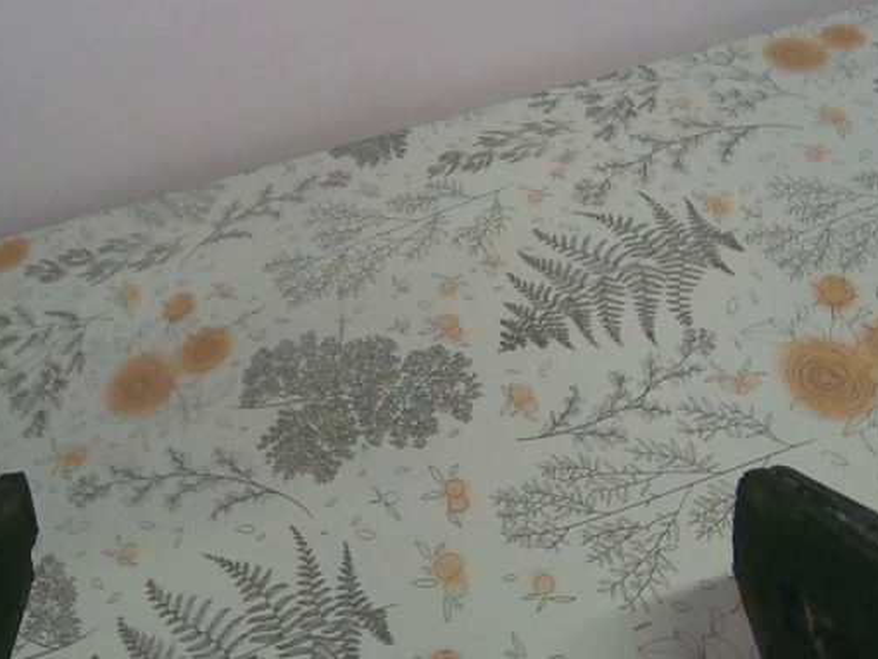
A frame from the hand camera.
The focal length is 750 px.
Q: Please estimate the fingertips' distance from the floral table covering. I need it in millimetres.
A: Roughly 312 mm.
